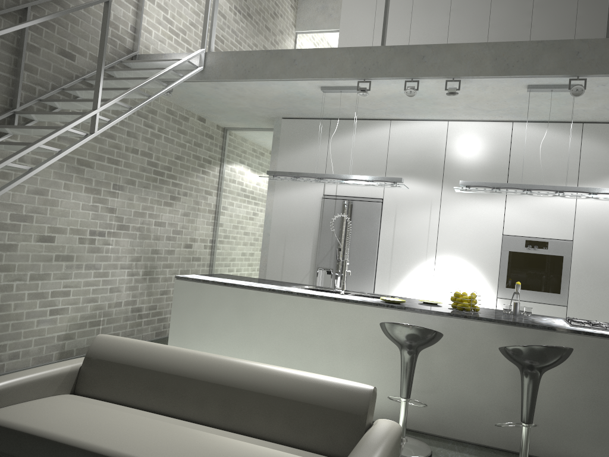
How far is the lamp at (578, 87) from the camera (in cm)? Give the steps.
Edge pixels: (577, 78), (577, 97)
Real span ≈ 15.5 cm
Span in the image = 97 − 78 = 19 px
Focal length ≈ 530 px
Depth = focal length × real span / span in the image = 530 × 15.5 / 19 = 432.4 cm
